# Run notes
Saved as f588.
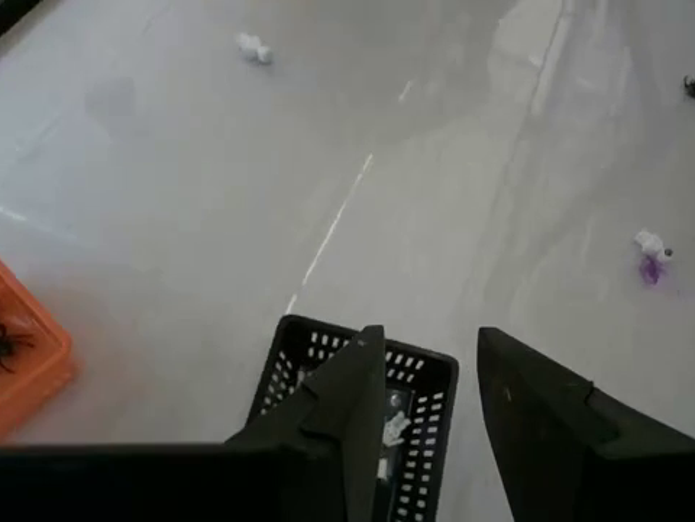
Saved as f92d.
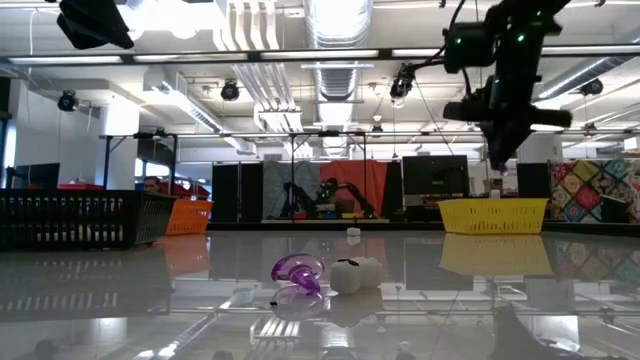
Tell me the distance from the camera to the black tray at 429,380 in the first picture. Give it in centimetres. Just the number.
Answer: 30.3
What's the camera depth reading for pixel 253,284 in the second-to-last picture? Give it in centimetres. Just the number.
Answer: 34.9
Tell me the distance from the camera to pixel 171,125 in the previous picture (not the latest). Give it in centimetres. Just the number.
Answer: 39.7
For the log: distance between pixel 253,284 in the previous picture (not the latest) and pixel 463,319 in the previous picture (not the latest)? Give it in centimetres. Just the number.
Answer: 15.9
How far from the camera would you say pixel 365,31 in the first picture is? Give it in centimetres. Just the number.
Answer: 46.1
